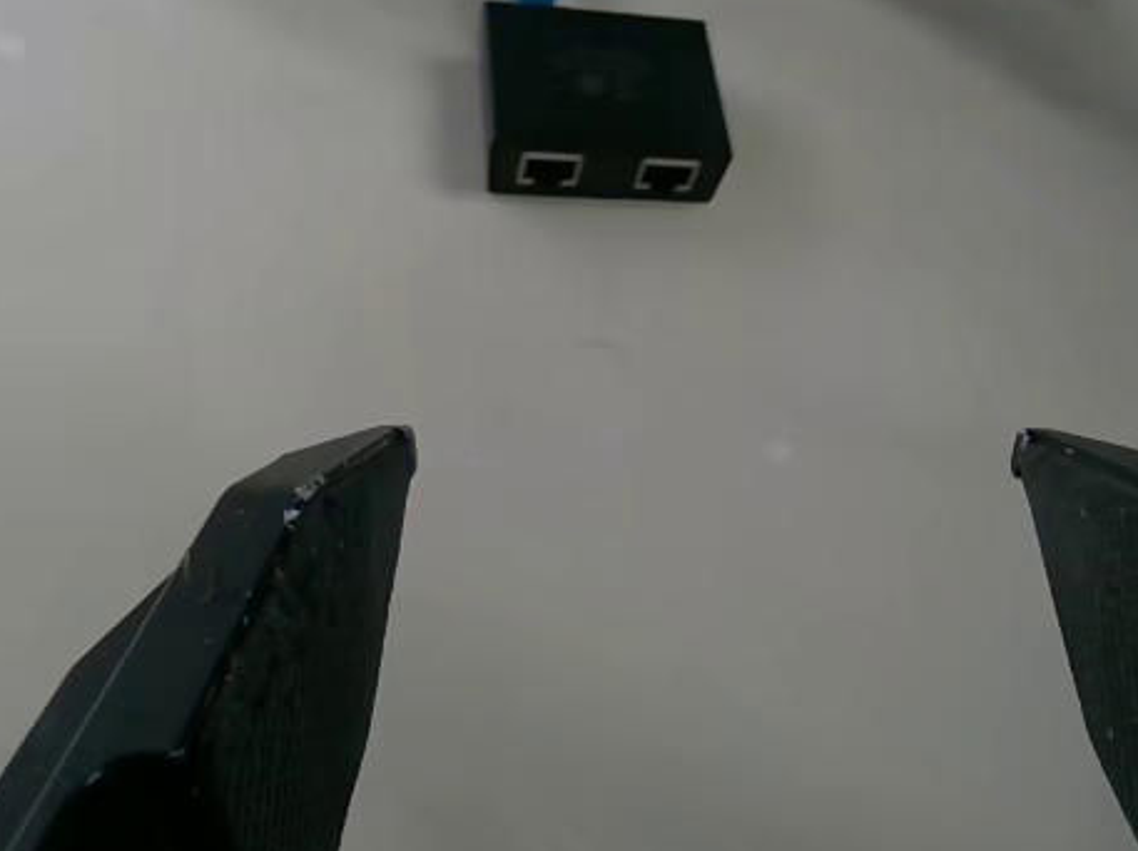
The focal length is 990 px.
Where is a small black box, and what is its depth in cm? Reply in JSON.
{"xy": [603, 108], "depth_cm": 19.8}
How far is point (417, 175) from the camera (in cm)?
19.9
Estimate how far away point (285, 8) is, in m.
0.210
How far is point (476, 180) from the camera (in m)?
0.202
